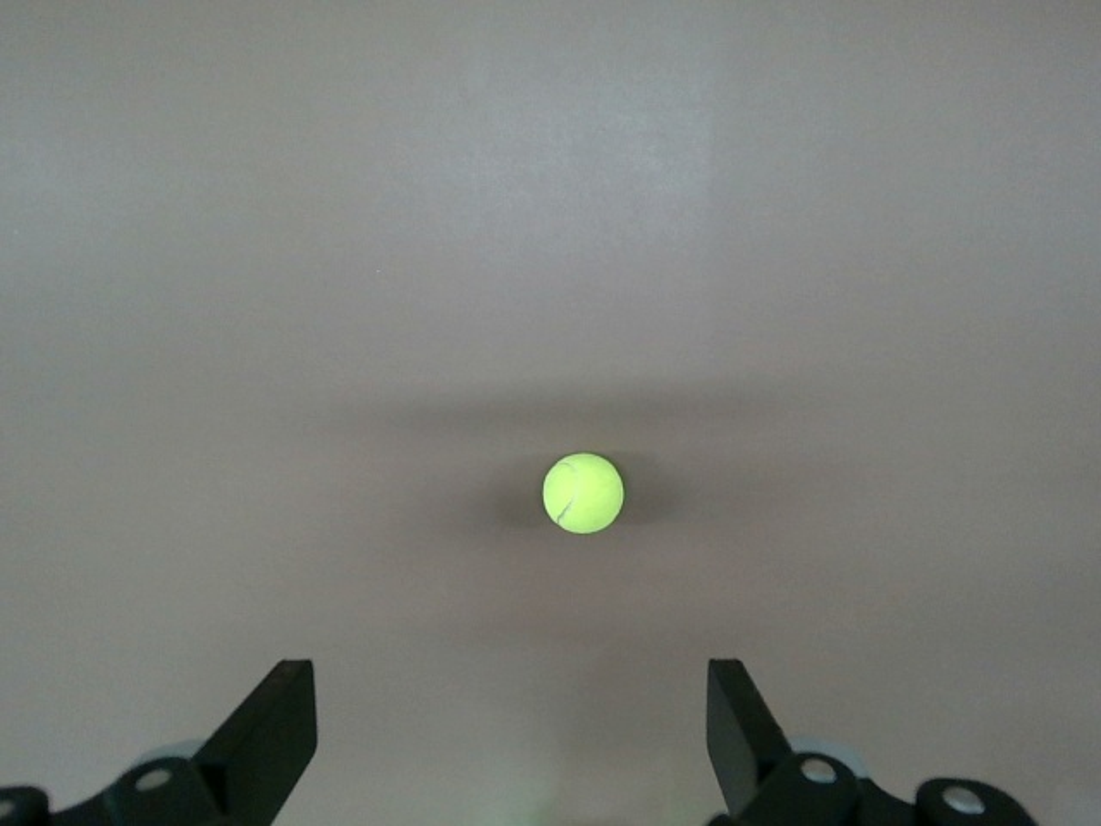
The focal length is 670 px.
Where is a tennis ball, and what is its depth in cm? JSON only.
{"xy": [582, 486], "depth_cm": 51.2}
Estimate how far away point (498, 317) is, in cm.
55.5
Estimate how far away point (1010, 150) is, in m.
0.51
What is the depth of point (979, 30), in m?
0.49
